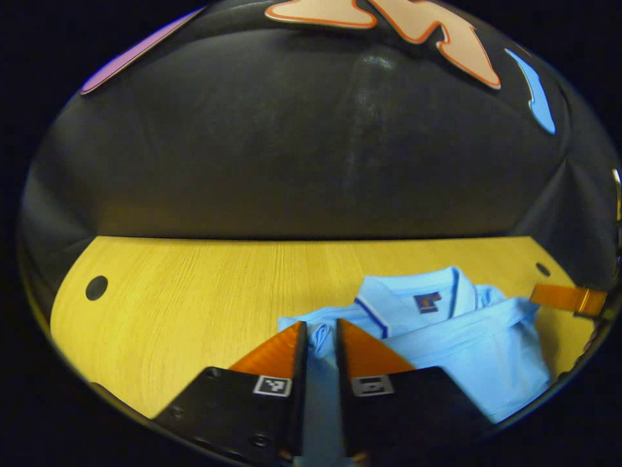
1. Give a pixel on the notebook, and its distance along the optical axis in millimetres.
I can't answer that: there isn't a notebook in the photo.
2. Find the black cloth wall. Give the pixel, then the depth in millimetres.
(312, 156), 201 mm
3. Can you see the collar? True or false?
true
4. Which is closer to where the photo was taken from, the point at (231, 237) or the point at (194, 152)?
That would be the point at (194, 152).
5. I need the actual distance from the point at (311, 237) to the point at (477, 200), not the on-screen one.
275 mm
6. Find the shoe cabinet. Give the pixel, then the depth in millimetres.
I can't see the shoe cabinet here.
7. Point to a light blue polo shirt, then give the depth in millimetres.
(468, 353), 119 mm
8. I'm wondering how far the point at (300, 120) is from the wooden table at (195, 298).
It comes to 234 mm.
